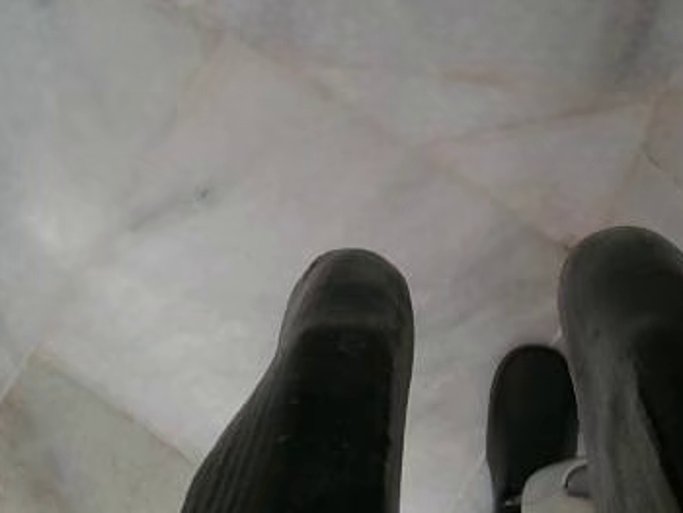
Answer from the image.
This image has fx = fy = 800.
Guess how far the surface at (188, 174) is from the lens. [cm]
69.2 cm.
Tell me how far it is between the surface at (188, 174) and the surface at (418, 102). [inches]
approx 8.1 in
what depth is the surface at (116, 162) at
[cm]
Estimated at 70.5 cm.
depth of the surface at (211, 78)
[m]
It's about 0.686 m away.
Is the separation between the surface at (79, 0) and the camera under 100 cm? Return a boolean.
true
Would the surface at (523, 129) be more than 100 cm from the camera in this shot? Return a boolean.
false
